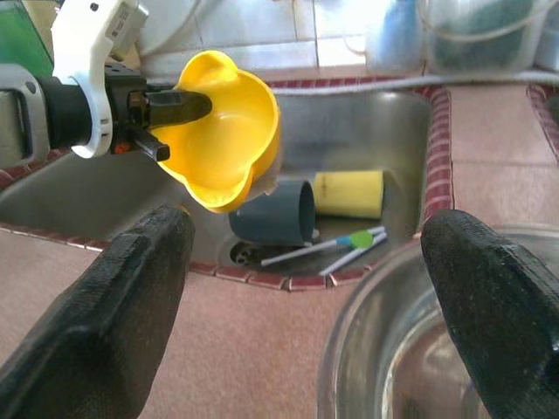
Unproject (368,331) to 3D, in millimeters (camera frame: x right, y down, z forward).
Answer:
(31, 44, 122)

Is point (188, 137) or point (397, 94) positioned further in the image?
point (397, 94)

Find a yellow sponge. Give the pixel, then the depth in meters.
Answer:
(348, 193), 0.456 meters

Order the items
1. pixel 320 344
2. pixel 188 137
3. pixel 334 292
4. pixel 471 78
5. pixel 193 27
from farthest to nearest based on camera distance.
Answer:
pixel 193 27 → pixel 471 78 → pixel 188 137 → pixel 334 292 → pixel 320 344

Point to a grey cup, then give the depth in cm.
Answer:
[275,212], 39.4 cm

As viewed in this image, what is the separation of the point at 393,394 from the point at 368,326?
0.02 metres

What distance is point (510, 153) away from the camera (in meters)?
0.24

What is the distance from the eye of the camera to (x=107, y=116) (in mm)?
228

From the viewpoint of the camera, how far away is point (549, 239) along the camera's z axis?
0.13 metres

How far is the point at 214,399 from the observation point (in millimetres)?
134

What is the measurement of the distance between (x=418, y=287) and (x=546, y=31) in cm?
37.2

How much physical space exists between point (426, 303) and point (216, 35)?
0.53 m

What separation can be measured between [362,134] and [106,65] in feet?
1.02

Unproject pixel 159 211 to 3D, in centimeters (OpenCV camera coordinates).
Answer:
(-3.1, 0.2, 9.1)

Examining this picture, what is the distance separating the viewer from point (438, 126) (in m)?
0.30

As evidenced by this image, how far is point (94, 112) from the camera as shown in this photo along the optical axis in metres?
0.22

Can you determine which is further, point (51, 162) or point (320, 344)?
point (51, 162)

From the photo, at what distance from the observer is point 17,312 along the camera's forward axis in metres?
0.19

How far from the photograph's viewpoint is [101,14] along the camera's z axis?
20.4cm
